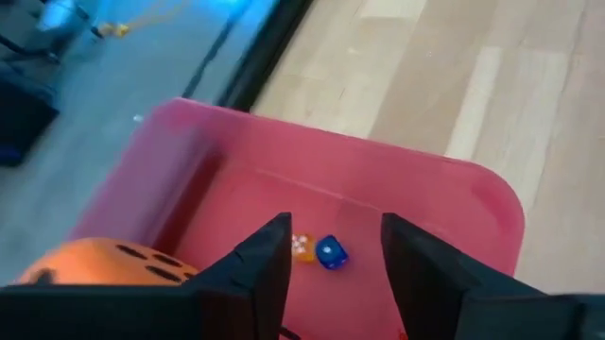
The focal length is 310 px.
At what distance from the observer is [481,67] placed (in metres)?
0.187

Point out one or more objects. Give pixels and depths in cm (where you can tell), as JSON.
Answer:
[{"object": "orange die", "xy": [99, 260], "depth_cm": 11.1}, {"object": "red tray", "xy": [454, 193]}]

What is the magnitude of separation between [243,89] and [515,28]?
0.607ft

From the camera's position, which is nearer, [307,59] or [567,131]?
[567,131]

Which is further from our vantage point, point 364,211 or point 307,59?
point 307,59

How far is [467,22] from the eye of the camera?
0.672ft

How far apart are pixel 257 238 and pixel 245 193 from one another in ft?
0.393

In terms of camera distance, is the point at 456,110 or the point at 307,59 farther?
the point at 307,59

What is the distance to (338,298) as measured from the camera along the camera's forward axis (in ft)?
0.505

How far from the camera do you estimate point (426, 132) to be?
18.1 centimetres

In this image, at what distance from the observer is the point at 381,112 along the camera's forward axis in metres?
0.197

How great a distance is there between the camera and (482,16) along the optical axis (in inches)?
7.99

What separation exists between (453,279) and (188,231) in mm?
175

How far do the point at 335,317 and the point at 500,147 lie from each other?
12.4 cm

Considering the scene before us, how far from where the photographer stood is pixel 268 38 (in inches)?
9.59

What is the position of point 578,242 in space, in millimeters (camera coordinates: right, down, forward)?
(120, 31, 134)

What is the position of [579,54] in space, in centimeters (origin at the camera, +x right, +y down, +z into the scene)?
(15.4, -6.7, 17.0)

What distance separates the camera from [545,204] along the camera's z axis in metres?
0.144
